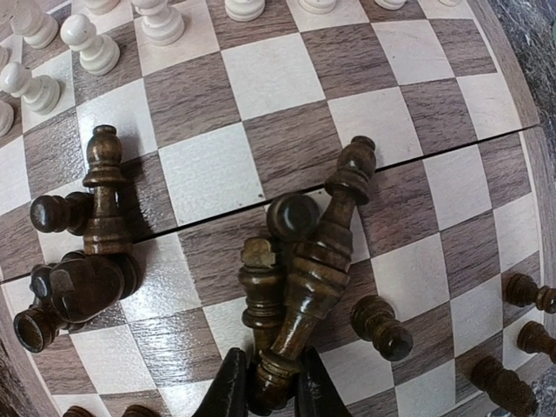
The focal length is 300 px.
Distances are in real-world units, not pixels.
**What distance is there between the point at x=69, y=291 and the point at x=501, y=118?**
171 mm

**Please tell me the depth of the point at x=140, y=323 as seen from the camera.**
97 mm

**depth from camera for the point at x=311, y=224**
72 mm

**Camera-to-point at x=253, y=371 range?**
81 mm

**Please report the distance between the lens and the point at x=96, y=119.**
96 mm

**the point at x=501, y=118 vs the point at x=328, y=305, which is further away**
the point at x=501, y=118

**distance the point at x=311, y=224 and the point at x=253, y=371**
48 mm

